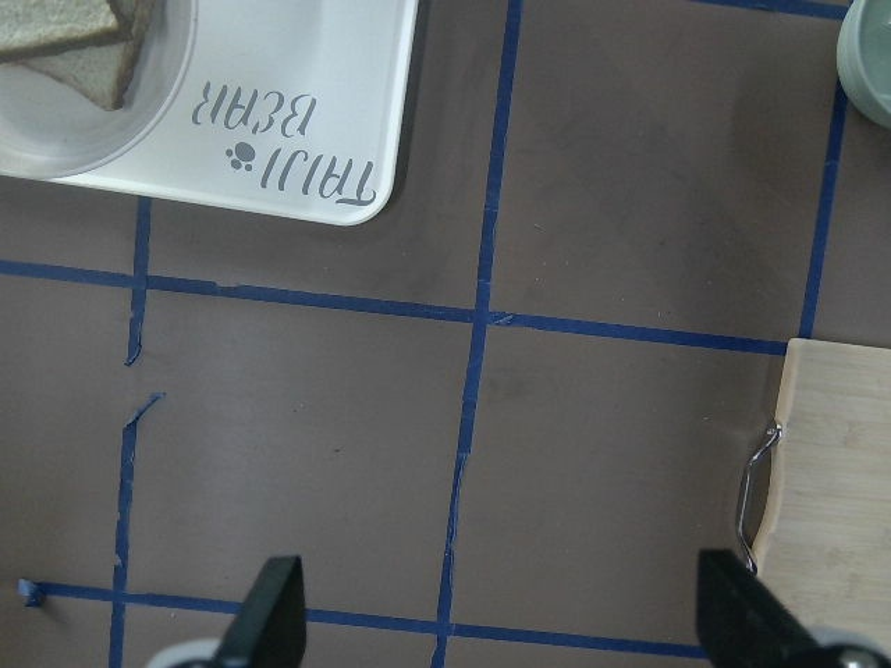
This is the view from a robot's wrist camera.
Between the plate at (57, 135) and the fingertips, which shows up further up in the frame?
the plate at (57, 135)
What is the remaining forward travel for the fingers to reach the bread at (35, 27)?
about 26.2 centimetres
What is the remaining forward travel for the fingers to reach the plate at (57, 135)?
about 28.4 centimetres
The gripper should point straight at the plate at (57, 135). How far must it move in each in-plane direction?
27.1 centimetres to the left, then 15.8 centimetres up
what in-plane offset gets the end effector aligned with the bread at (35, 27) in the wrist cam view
26.8 centimetres to the left, then 22.0 centimetres up
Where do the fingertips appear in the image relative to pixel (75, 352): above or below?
below
